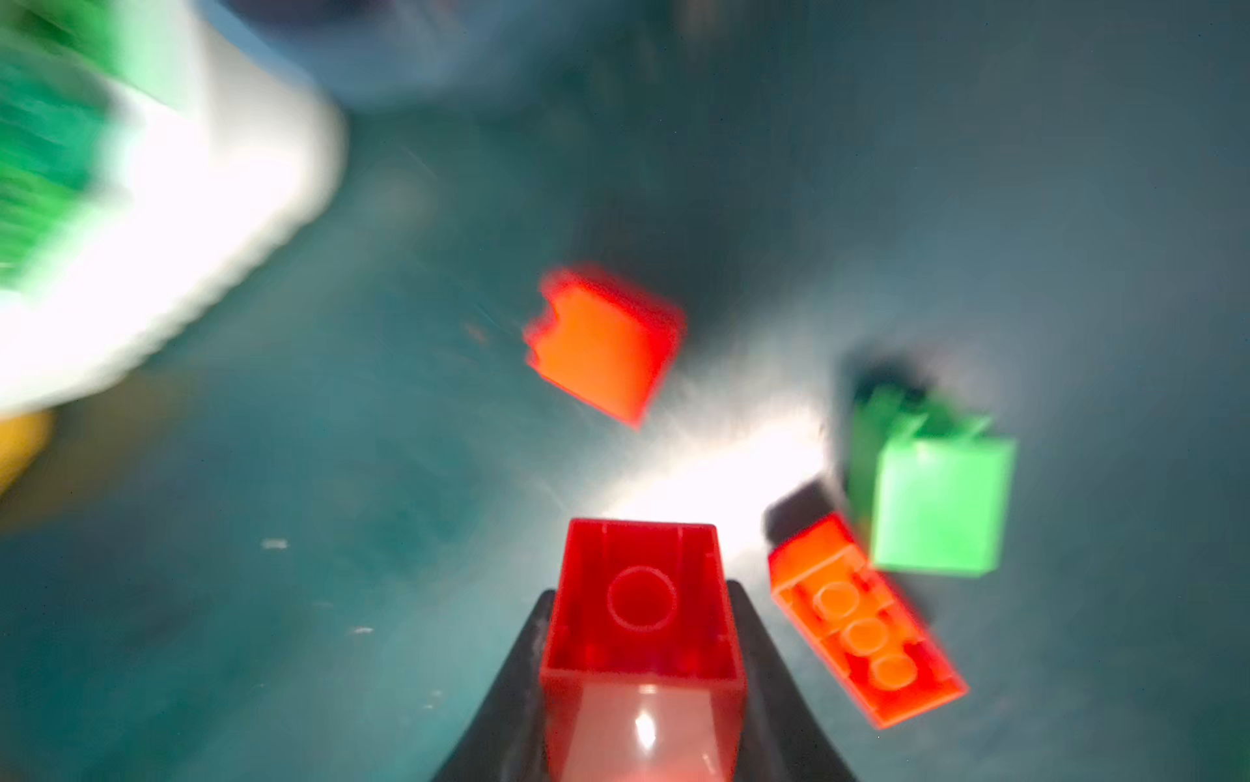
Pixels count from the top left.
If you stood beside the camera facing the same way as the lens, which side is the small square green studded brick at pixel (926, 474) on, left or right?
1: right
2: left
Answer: 1
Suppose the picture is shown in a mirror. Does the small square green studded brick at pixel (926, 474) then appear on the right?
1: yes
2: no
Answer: 2
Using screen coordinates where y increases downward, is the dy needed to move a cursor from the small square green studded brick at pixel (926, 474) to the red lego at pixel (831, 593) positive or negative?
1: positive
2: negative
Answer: 1
